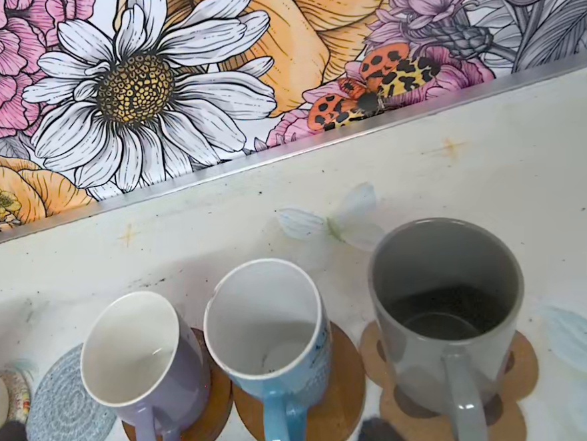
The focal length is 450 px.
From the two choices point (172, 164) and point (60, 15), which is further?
point (172, 164)

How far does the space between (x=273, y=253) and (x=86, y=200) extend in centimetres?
31.8

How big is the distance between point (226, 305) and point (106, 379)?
0.121 meters

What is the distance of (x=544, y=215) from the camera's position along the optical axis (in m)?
0.444

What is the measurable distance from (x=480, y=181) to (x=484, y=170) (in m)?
0.015

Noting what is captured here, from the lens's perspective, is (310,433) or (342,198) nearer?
(310,433)

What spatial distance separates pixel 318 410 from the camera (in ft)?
1.222

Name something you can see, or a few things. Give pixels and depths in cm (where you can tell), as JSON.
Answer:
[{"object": "back wall rail", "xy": [258, 166], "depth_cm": 55.8}, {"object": "grey cup", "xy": [444, 311]}, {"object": "paw coaster", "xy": [513, 367]}]

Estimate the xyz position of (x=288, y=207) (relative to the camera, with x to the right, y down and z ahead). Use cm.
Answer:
(-1.1, -1.4, 51.2)

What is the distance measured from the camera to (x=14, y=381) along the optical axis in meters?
0.447

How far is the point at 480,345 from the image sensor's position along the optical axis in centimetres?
27.1

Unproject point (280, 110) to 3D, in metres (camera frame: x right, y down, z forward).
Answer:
(-0.020, -0.127, 0.558)

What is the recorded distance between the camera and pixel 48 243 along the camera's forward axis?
1.860 feet

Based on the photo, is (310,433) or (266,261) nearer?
(266,261)

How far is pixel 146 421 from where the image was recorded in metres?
0.313

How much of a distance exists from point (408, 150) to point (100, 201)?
1.341 ft

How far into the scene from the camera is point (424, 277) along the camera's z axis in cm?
35.8

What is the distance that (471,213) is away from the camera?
1.509 feet
